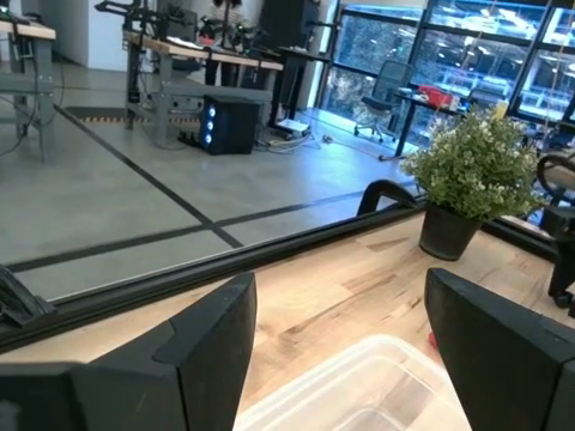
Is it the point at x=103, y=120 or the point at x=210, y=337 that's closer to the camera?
point at x=210, y=337
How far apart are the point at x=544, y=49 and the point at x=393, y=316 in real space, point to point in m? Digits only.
4.28
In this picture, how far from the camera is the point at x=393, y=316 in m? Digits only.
0.42
